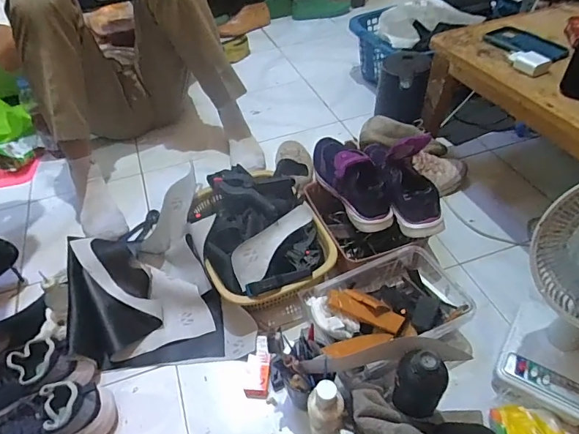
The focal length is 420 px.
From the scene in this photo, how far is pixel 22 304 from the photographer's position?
0.87 meters

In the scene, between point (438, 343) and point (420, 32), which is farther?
point (420, 32)

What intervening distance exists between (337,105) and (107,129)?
27.11 inches

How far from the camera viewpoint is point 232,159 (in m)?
1.11

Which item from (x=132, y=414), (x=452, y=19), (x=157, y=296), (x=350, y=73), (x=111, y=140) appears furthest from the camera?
(x=350, y=73)

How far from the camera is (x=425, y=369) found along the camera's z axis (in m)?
0.53

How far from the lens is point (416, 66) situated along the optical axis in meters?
1.03

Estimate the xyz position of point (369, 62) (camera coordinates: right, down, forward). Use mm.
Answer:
(247, -480, 1322)

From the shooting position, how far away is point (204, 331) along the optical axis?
785mm

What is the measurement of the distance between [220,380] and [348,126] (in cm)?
79.6

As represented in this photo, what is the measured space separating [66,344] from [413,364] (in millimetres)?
542

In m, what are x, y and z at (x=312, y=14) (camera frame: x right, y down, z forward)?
(0.098, -0.862, 1.809)

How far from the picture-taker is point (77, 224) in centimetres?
101.4

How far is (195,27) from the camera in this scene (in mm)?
978

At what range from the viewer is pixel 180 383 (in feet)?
2.36

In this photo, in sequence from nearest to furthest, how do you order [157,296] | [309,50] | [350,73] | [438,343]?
[438,343]
[157,296]
[350,73]
[309,50]

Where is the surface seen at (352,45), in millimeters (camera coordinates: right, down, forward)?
(231, -631, 1569)

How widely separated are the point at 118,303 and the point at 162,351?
0.406 feet

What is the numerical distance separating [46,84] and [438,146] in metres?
0.88

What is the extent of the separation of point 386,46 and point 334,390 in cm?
95.9

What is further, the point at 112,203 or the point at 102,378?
the point at 112,203

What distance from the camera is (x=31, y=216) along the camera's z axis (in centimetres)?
104.5

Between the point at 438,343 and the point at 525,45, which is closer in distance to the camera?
the point at 438,343
